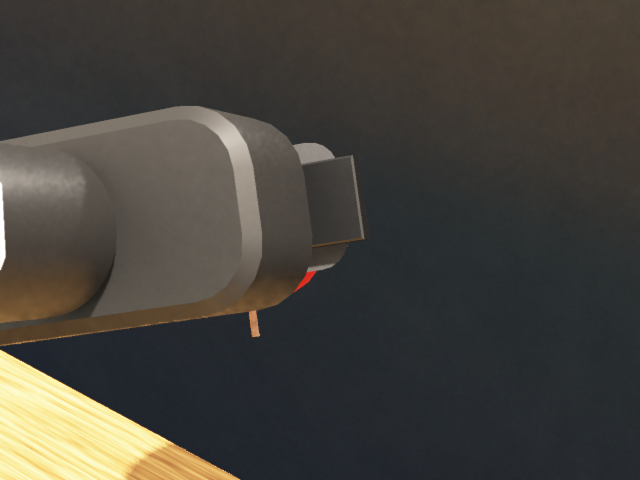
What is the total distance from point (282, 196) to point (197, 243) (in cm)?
2.7

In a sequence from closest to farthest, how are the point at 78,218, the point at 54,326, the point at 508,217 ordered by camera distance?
the point at 78,218 → the point at 54,326 → the point at 508,217

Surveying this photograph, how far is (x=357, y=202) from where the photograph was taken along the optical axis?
1.159 ft

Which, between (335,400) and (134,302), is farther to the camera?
(335,400)

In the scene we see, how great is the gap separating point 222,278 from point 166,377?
0.711 meters

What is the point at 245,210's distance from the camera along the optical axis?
32.0 cm

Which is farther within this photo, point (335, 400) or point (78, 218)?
point (335, 400)

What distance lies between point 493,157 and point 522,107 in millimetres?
37

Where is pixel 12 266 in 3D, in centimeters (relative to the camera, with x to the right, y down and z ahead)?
(-6.4, 0.6, 28.7)

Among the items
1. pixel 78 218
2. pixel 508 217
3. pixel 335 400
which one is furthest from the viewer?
pixel 335 400

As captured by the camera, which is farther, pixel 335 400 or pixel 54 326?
pixel 335 400

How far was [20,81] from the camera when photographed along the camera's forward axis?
0.988 metres

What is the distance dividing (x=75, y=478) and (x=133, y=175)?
30.6 cm

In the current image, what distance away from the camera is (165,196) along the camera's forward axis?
12.83 inches

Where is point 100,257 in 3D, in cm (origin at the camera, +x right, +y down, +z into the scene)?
(-5.1, 0.4, 32.1)

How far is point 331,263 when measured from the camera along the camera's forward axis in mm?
362

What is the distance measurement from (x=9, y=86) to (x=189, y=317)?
71.1 centimetres

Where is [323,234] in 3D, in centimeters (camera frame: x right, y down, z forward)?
(0.1, -0.1, 35.6)

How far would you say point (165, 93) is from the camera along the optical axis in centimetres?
89.2

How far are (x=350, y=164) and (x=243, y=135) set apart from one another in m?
0.039

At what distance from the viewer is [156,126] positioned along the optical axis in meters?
0.327

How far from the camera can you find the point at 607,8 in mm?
660

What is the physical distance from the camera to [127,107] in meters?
0.922
